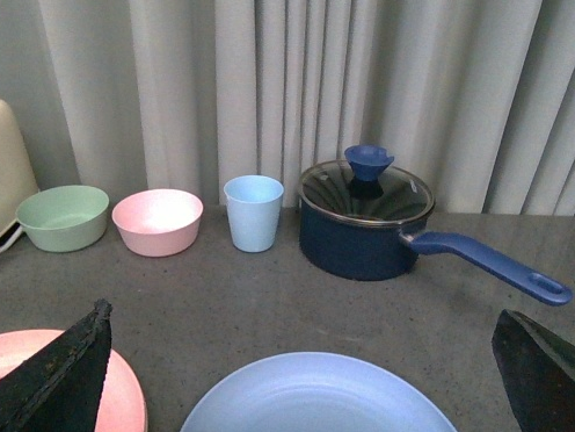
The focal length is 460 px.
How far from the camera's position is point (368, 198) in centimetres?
56.6

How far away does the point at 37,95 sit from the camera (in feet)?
2.183

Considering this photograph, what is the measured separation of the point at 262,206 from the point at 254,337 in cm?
16.5

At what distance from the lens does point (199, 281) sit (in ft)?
1.793

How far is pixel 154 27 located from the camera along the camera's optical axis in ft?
1.863

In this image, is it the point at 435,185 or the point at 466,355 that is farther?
the point at 435,185

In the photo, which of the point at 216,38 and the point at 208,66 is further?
the point at 208,66

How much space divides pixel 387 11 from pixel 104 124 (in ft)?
1.392

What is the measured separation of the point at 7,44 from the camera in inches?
24.21

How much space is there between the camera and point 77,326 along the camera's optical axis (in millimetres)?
87

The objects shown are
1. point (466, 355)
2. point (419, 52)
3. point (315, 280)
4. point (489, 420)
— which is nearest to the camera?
point (489, 420)

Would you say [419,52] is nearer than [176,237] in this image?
No

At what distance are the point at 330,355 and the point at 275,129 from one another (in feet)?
1.136

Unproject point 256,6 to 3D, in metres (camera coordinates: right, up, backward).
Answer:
(-0.039, 0.261, -0.574)

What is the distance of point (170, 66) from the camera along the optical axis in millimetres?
602

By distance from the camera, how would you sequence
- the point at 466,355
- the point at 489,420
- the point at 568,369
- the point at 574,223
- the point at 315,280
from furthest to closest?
the point at 574,223, the point at 315,280, the point at 466,355, the point at 489,420, the point at 568,369

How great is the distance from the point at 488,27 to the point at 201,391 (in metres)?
0.565

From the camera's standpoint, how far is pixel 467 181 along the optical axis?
2.348 feet

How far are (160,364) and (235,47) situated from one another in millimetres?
389

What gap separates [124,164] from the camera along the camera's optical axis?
71.4cm

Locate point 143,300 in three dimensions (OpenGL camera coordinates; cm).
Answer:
(-16.3, -9.5, -51.1)

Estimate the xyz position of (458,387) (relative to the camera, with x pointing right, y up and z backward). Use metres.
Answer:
(0.159, -0.159, -0.436)

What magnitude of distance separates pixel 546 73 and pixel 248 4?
40.1 cm
